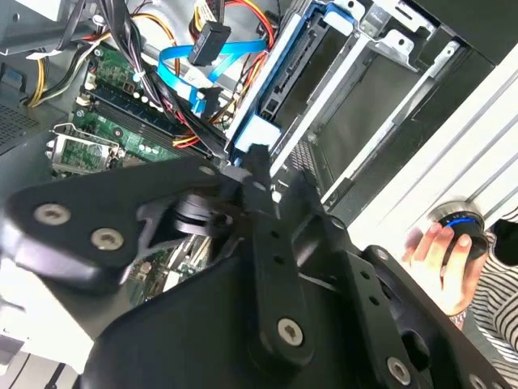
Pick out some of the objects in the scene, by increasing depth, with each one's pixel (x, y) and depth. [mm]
1. black cable connector: [213, 36], 161 mm
2. multicolored wire bundle: [120, 26], 232 mm
3. blue flat cable: [234, 50], 232 mm
4. green motherboard: [113, 126], 360 mm

